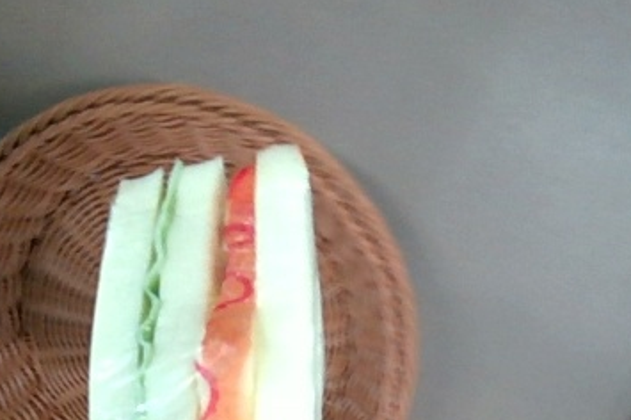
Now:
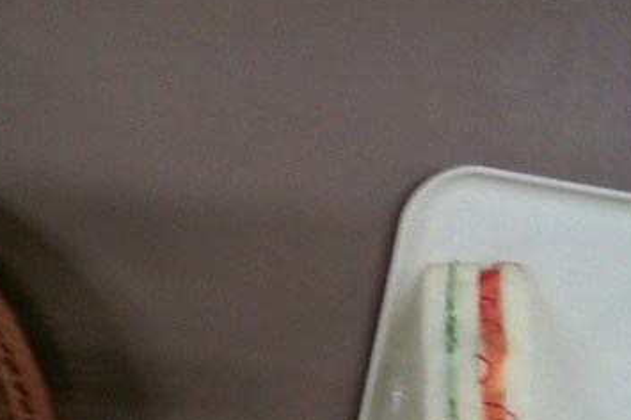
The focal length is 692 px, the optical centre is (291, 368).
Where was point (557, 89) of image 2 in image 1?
out of view
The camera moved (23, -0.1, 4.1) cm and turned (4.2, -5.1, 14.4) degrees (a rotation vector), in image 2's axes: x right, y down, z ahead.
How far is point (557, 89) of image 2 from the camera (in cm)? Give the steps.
Same point in image 1: out of view, so can't triangulate
Estimated depth ≈ 32.8 cm
